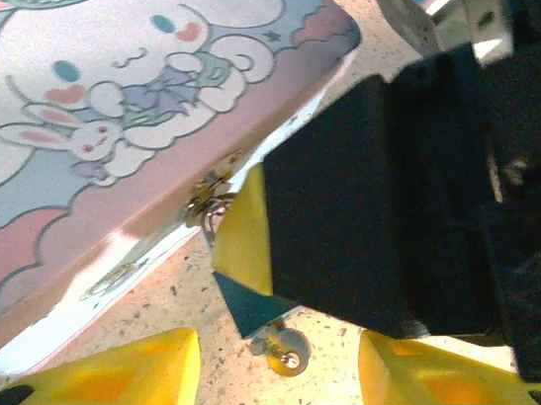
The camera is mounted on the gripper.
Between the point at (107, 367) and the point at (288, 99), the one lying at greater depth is the point at (288, 99).
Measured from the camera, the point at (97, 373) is 7.1 centimetres away.
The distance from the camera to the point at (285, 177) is 9.7 centimetres.
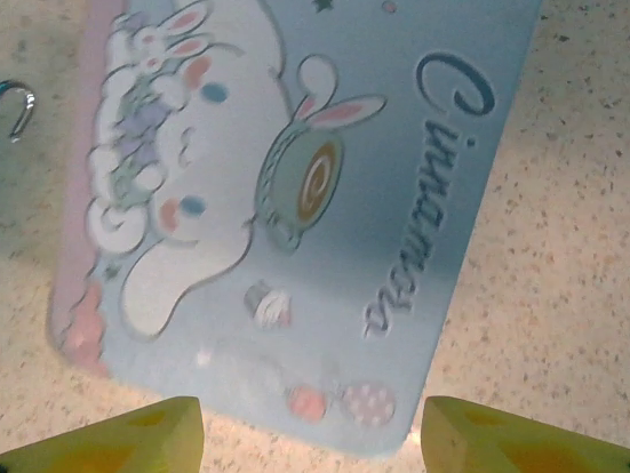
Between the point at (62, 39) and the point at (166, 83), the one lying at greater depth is the point at (62, 39).
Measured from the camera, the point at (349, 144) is 13.0 centimetres away.
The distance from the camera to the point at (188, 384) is 14.7 centimetres.
